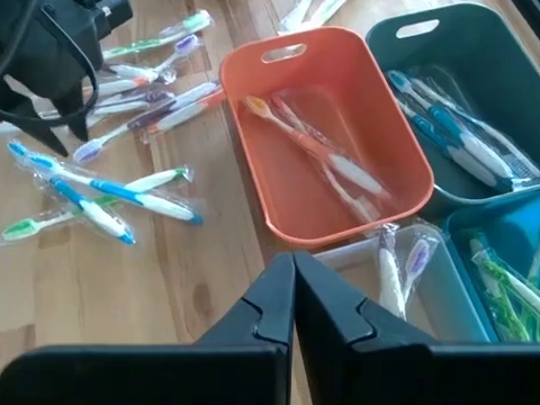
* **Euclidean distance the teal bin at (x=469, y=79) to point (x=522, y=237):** 7 inches
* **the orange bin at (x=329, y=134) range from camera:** 16 inches
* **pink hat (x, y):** not found
